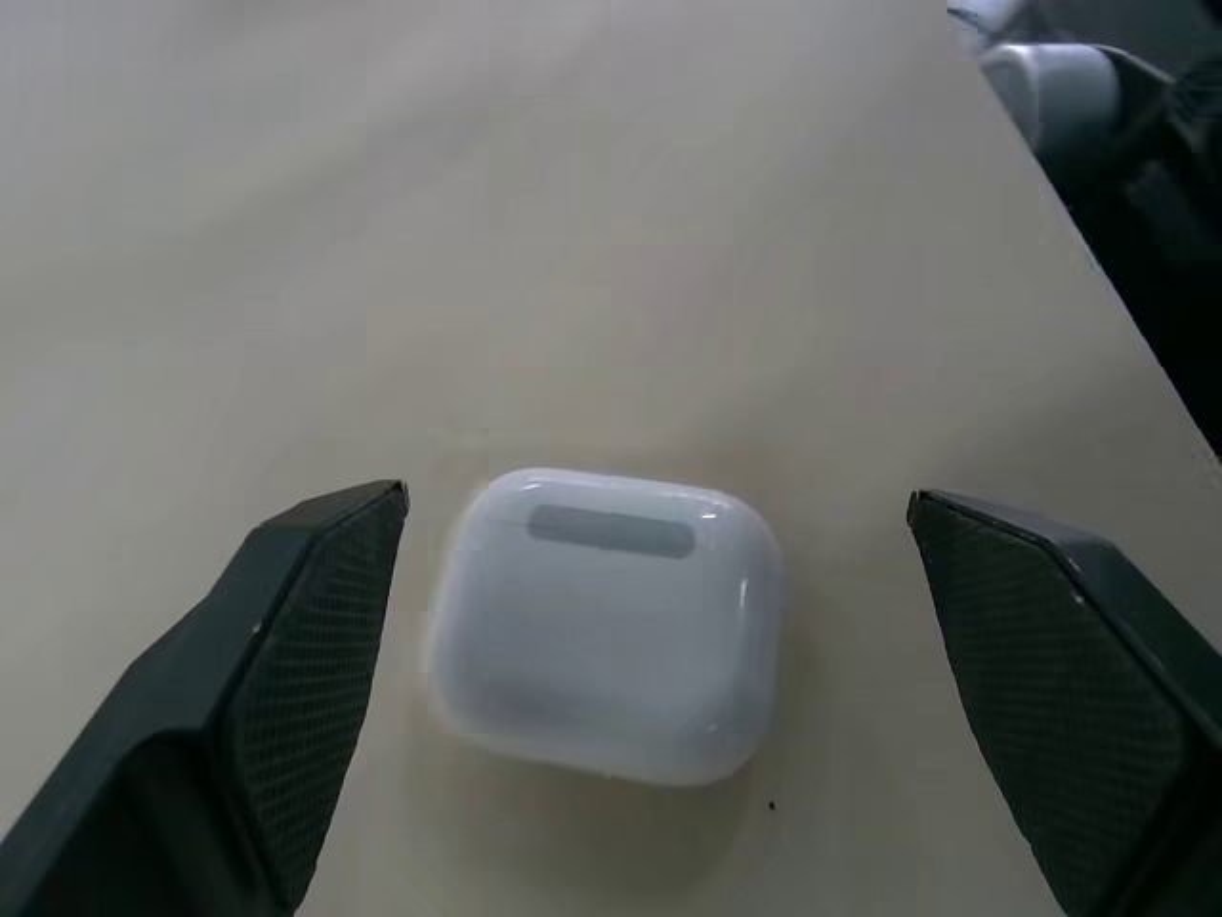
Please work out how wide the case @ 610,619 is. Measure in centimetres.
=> Roughly 5.7 centimetres.
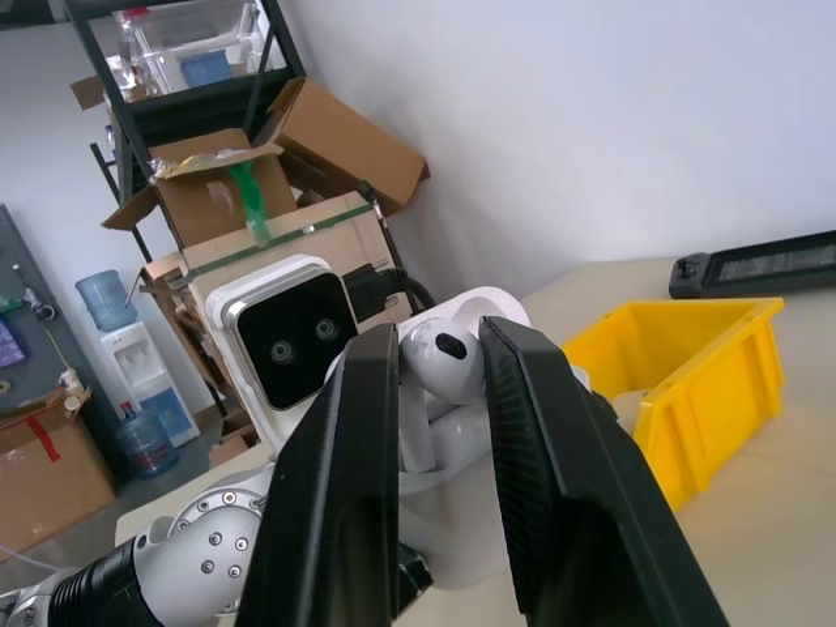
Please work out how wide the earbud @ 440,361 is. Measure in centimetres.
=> Roughly 1.3 centimetres.
